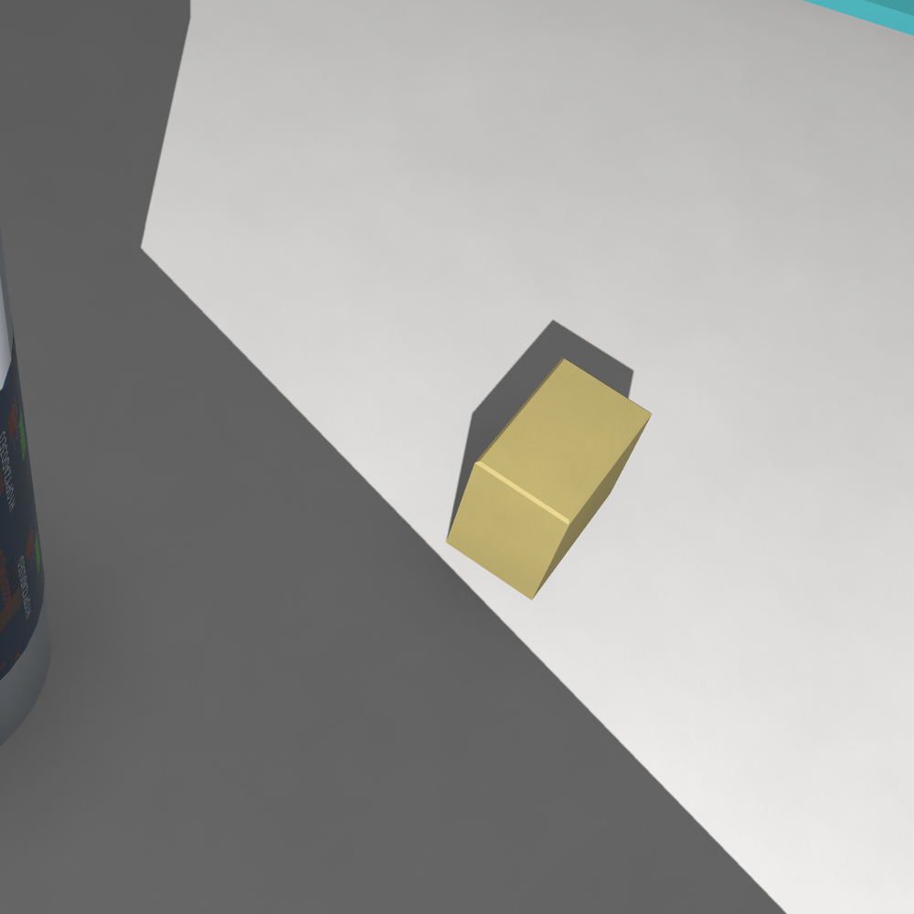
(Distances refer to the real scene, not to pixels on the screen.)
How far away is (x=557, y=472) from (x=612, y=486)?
60 millimetres

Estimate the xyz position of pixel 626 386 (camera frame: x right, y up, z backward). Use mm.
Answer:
(66, 27, -534)

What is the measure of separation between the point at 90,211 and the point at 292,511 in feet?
0.502

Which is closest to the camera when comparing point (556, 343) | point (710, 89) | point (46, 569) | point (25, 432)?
point (25, 432)

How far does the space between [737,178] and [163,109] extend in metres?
0.251

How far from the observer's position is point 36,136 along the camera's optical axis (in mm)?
548

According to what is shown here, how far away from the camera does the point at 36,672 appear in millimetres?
409

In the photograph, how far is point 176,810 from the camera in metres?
0.411

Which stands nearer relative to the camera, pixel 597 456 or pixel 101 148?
pixel 597 456

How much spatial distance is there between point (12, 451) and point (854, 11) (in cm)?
53.0

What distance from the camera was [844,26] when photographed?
0.690m

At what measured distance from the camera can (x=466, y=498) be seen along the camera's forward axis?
453 millimetres

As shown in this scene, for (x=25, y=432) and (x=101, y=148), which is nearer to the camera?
(x=25, y=432)

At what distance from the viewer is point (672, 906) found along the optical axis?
423 mm

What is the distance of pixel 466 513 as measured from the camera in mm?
459

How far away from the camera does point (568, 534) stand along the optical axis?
449 millimetres

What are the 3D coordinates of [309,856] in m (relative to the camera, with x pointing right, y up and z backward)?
(-0.044, -0.119, -0.411)

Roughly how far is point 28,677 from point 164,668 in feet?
0.151

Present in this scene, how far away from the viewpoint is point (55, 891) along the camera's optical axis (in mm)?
392

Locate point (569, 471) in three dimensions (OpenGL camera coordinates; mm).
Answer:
(36, -5, -441)

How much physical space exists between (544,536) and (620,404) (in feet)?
0.176

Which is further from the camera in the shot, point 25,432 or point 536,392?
point 536,392

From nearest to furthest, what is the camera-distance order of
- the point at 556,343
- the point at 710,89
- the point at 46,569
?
the point at 46,569
the point at 556,343
the point at 710,89
